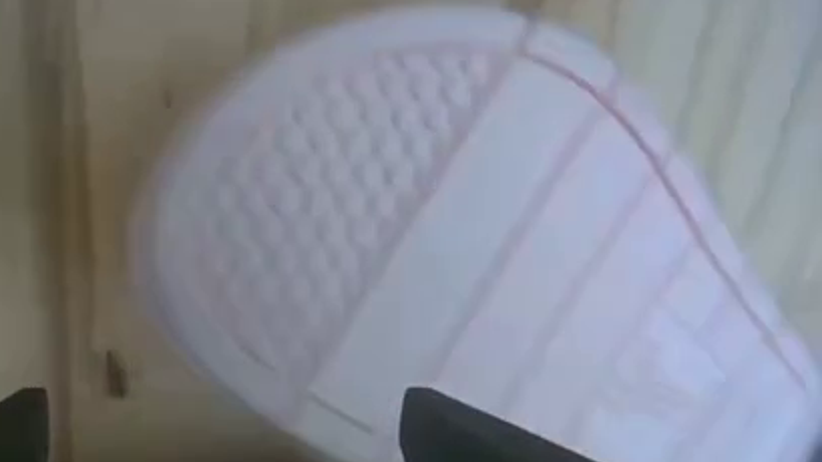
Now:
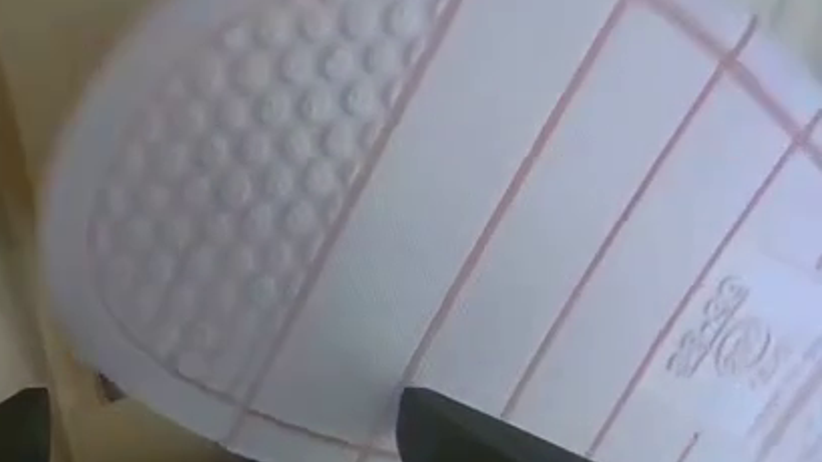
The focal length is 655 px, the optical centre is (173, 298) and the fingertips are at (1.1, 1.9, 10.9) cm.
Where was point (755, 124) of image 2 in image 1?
[671, 219]
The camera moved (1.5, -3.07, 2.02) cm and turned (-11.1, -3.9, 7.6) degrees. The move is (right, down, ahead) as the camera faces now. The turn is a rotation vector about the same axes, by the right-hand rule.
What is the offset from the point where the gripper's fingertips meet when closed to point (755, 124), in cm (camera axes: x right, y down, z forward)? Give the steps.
Same point in image 1: (671, 219)
Lens distortion: small
With the camera's turn undone = (671, 219) rotated by (11.1, 3.9, -7.6) degrees = (751, -1)
Shift in y = -1 - 124 = -125 px
Pixels from centre = -1 - 298 = -299 px
Depth = (focal length · move down - pixels from centre · move ahead) / shift = (655 · (-3.07) - (-299) · 2.02) / (-125) = (-2010.85 - (-603.98)) / (-125) = -1406.87 / (-125) = 11.3 cm
Right of the camera ≈ 10.2 cm
Down from the camera ≈ -3.1 cm
From the fingertips = (right, down, depth) - fingertips = (10.2, -3.1, 11.3) - (1.1, 1.9, 10.9) = (9.1, -5.0, 0.4) cm
If I closed now, would that point be between the fingertips? no
